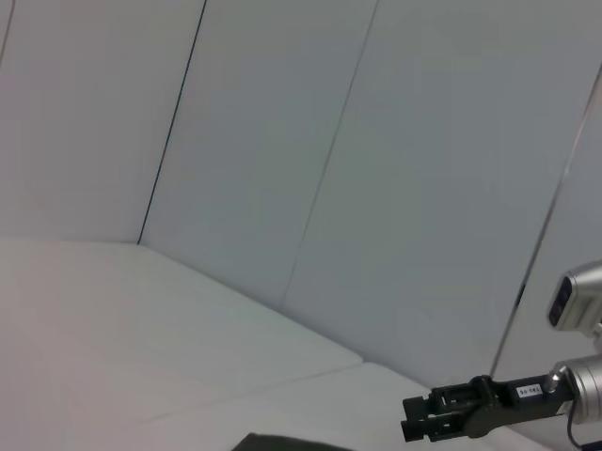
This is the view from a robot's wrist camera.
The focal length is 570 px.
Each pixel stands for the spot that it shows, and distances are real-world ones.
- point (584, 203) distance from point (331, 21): 0.534 m
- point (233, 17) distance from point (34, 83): 0.405 m
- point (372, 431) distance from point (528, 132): 0.495 m
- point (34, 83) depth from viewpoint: 0.945 m
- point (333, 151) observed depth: 1.030 m
